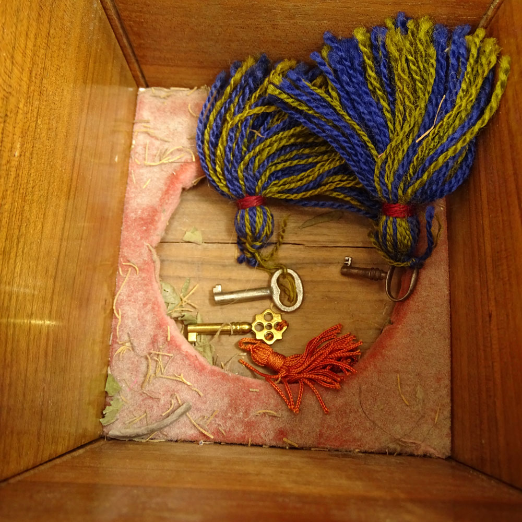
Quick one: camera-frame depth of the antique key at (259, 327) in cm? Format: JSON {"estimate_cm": 35.6}
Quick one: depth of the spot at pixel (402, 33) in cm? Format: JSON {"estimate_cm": 31.8}
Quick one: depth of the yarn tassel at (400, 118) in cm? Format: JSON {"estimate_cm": 31.7}
